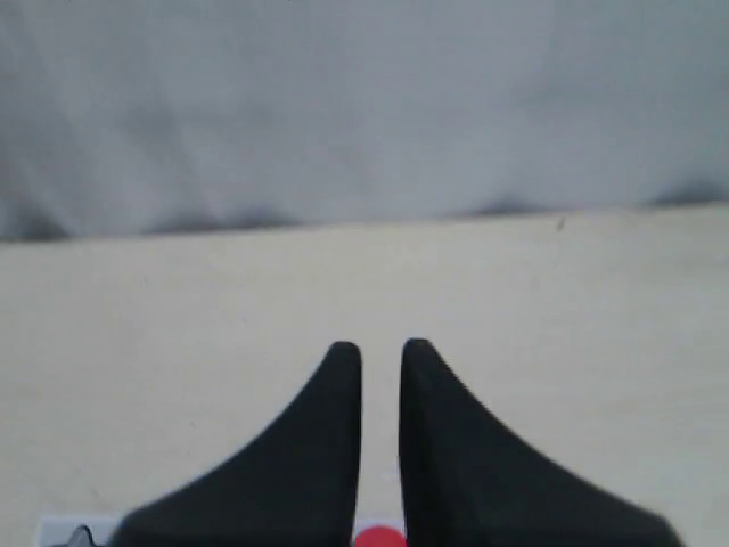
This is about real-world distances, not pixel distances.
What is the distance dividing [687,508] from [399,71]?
0.328 m

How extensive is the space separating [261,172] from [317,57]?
0.115m

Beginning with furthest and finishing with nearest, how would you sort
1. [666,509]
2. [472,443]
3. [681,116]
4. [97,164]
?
1. [97,164]
2. [681,116]
3. [666,509]
4. [472,443]

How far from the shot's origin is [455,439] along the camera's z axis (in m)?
0.077

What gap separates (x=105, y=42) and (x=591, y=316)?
386mm

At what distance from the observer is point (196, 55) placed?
0.367m

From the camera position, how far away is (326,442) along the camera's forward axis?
0.250 ft

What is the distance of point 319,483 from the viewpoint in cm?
6.5

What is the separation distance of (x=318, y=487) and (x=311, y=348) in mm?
362

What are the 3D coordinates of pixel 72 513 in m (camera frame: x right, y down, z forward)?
(-0.185, 0.167, 0.361)

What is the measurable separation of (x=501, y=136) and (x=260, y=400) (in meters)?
0.262

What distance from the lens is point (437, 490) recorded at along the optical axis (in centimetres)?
7.0

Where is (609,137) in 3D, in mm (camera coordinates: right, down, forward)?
(185, -85, 425)

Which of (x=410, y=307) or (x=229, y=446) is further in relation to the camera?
(x=410, y=307)

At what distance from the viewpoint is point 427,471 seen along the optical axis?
0.263 ft

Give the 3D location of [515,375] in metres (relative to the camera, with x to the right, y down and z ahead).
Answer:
(0.108, 0.089, 0.399)

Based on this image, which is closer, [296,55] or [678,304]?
[296,55]

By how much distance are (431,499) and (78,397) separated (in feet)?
1.320

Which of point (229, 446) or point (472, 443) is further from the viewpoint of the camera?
point (229, 446)

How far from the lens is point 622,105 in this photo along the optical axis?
0.402 m

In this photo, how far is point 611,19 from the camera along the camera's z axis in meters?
0.351

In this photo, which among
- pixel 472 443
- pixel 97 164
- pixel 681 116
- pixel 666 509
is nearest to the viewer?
pixel 472 443

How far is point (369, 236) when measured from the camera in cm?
48.2
